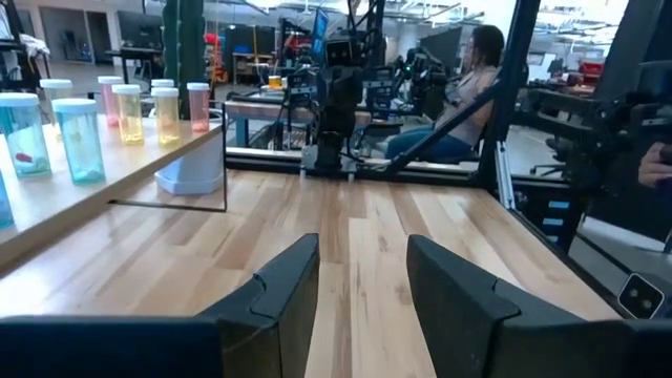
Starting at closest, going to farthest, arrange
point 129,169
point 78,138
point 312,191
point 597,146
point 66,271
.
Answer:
point 78,138 → point 129,169 → point 66,271 → point 312,191 → point 597,146

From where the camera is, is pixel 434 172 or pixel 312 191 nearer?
pixel 312 191

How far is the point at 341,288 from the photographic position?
40.2 centimetres

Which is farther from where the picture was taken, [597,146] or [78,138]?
[597,146]

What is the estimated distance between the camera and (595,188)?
776 millimetres

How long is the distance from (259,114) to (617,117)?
1.458 metres

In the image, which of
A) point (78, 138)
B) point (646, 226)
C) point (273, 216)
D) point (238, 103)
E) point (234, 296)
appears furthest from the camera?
point (646, 226)

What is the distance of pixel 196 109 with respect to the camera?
45.1cm

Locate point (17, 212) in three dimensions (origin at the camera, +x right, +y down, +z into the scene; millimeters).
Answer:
(-201, 13, 211)

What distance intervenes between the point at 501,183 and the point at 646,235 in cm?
282.9

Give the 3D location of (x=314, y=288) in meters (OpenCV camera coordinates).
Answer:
(-0.006, 0.026, 0.091)

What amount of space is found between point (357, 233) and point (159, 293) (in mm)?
281

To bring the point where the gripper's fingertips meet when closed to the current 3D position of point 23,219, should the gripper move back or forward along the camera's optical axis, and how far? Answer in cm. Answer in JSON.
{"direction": "forward", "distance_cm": 9.3}

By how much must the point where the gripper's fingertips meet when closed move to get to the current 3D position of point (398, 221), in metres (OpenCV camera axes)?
(0.093, 0.031, 0.476)

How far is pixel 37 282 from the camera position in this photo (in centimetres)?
36.6

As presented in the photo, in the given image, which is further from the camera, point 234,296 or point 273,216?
point 273,216

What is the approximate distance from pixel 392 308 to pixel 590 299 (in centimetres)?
25.5

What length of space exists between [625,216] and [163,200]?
339.8 centimetres

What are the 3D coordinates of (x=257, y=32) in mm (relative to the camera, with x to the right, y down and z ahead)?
(-1126, -2235, 4731)

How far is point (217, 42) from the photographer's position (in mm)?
4751

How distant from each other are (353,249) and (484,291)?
422mm

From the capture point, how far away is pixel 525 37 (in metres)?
0.654

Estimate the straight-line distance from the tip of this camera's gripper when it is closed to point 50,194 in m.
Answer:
0.251

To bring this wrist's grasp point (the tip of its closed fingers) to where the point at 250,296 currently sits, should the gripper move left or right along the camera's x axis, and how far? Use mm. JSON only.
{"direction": "left", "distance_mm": 27}

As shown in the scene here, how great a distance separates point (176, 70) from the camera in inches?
21.91

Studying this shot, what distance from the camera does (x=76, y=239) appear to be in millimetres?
451

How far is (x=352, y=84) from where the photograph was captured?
25.81 inches
